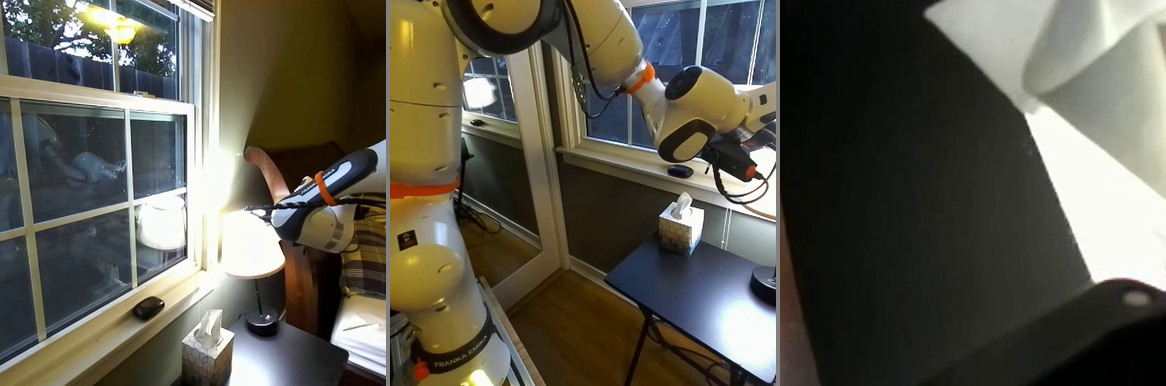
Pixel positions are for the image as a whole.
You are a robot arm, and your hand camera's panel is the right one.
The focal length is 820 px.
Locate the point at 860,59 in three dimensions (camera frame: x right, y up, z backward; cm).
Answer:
(-4.8, 5.8, -36.4)

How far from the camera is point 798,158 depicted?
37.2 cm

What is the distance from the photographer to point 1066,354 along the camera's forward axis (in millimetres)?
107

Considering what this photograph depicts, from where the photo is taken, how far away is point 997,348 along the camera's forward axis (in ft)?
0.362

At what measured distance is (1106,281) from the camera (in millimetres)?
123

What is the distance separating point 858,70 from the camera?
1.197ft

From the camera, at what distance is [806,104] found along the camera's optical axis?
369 mm

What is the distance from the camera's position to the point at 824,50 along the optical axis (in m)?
0.366

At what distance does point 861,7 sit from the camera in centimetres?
36.2

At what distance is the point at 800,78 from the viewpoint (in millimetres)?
368
